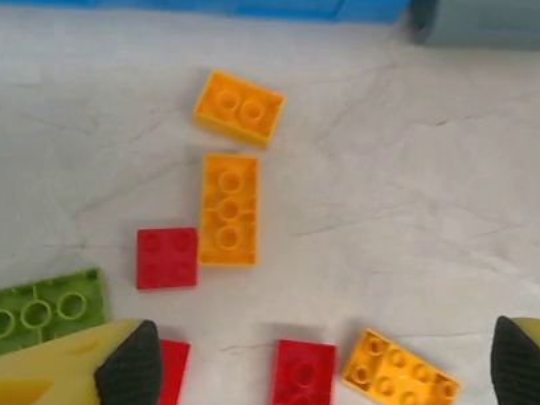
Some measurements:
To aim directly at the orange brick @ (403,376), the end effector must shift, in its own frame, down.
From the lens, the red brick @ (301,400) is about 0.268 metres away.
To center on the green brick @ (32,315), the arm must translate left.
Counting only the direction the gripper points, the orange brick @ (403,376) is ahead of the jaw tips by 0.133 metres.
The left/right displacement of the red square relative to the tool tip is 0.083 metres left.
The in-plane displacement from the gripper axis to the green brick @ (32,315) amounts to 0.142 metres left and 0.111 metres down.
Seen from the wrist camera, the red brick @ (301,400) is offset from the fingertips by 0.011 metres left.
